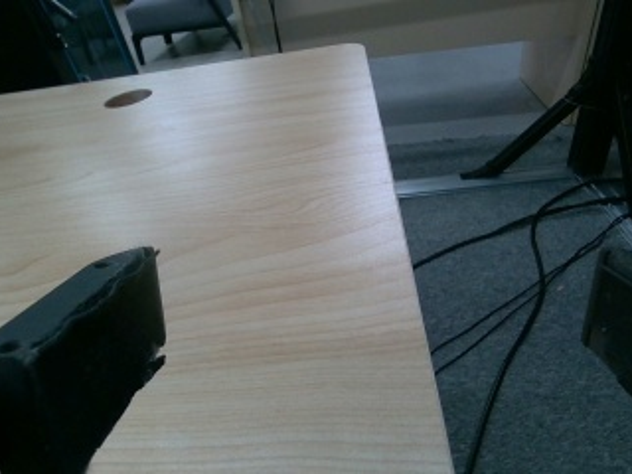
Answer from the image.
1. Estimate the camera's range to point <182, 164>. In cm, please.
31.0
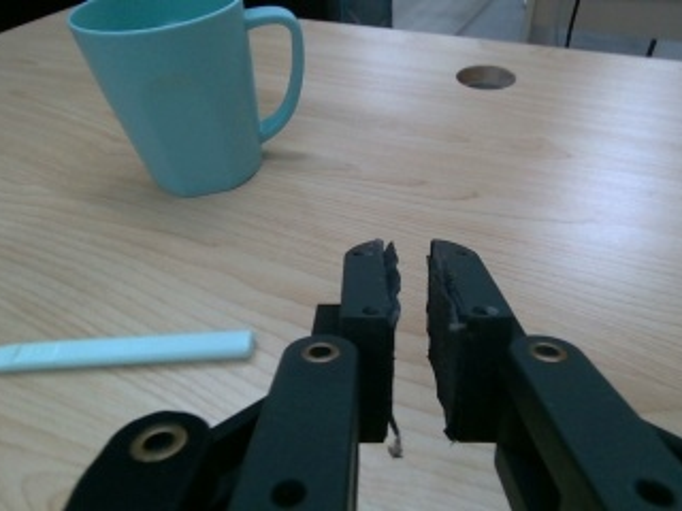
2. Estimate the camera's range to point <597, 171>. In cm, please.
27.7
